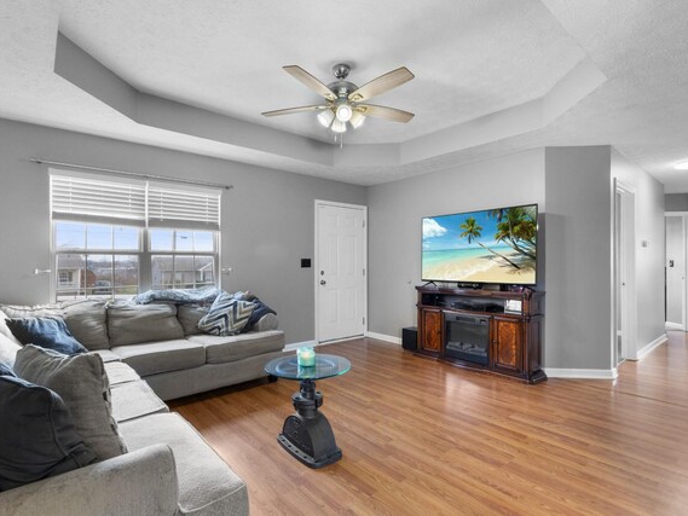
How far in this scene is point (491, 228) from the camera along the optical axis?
14.1 ft

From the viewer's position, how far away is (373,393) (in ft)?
11.6

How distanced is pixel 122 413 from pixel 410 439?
1.85m

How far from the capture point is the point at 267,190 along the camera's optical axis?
489 centimetres

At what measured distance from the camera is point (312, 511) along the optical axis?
188 cm

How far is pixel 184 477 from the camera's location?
4.42 ft

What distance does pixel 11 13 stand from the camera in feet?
6.11

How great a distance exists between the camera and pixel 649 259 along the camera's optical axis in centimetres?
522

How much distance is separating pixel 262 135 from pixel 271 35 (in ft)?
5.62

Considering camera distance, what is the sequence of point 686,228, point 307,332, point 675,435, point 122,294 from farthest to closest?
point 686,228, point 307,332, point 122,294, point 675,435

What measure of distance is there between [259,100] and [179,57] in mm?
876

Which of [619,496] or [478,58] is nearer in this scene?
[619,496]

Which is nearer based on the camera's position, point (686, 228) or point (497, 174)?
point (497, 174)

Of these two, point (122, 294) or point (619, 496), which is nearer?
point (619, 496)

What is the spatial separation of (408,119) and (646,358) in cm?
449

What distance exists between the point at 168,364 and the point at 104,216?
1.74 metres

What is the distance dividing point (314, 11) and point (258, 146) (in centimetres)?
204

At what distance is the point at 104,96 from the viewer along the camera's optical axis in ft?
9.43

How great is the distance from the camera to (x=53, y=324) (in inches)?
109

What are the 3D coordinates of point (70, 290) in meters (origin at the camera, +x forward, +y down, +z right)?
(3.56, 0.32, -2.69)

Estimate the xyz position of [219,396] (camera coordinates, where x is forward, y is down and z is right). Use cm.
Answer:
(342, 130, -117)

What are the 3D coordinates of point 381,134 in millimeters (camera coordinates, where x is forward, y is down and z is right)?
(4506, -1500, 451)

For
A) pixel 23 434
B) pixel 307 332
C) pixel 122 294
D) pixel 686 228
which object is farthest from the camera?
pixel 686 228
